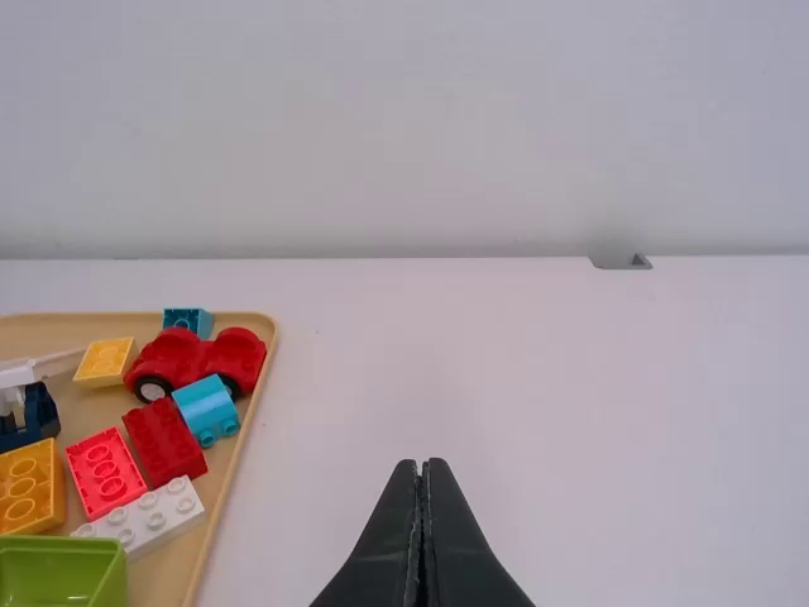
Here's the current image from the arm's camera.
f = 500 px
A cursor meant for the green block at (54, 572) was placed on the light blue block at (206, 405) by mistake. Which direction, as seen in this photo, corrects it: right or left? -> left
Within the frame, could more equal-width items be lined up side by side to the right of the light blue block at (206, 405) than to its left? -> yes
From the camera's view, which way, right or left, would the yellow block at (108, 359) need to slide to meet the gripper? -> right
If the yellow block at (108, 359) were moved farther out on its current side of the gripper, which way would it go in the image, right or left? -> left
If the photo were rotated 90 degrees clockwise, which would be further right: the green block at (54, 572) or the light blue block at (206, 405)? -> the light blue block
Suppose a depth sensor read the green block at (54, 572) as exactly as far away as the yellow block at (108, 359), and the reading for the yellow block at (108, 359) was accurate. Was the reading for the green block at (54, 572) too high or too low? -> too high
